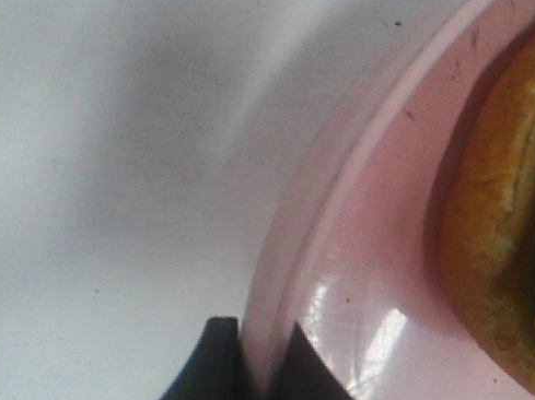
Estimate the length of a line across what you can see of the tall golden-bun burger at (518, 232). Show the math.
Real size: about 7.4 cm
Endpoints: (518, 50), (518, 381)
Size in pixels = 381 - 50 = 331 px
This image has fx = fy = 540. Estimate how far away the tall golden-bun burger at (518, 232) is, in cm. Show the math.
Depth = focal length * real size / size in pixels = 540 * 7.4 / 331 = 12.1 cm
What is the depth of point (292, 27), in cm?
17.7
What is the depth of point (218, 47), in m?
0.168
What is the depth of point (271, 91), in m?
0.181
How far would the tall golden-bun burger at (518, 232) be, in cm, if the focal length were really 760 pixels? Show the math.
Depth = focal length * real size / size in pixels = 760 * 7.4 / 331 = 17.0 cm
